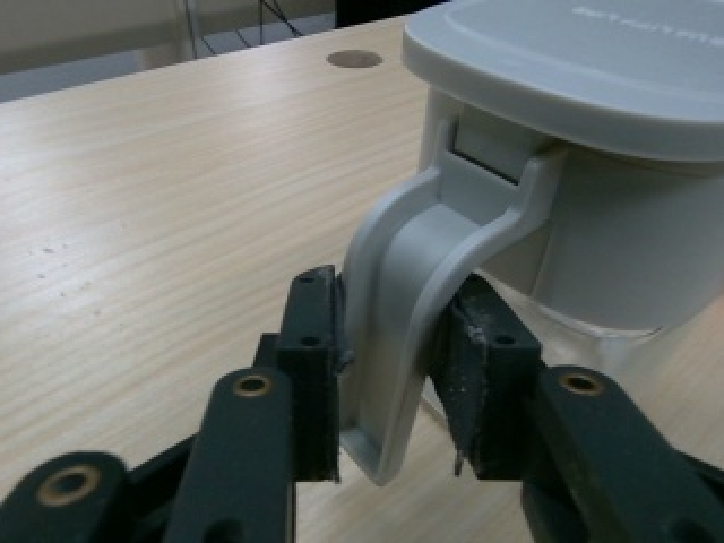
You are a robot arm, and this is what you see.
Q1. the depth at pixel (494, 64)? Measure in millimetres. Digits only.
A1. 71

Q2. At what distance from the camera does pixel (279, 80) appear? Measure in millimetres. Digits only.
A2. 386

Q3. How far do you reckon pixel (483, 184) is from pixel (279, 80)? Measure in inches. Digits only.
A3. 13.5

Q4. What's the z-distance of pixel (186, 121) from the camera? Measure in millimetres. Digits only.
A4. 328

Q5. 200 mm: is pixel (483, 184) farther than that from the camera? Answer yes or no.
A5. No.

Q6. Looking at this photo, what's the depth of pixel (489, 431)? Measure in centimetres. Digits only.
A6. 7.8

